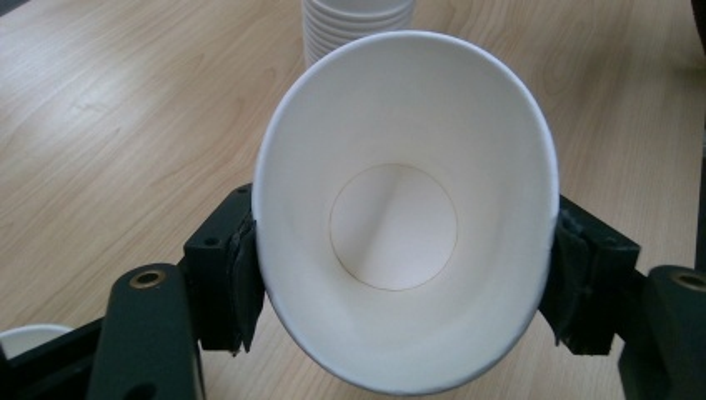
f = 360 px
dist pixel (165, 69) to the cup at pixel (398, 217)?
27.6 centimeters
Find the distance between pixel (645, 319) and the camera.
6.5 centimeters
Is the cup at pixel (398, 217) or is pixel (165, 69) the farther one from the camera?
pixel (165, 69)
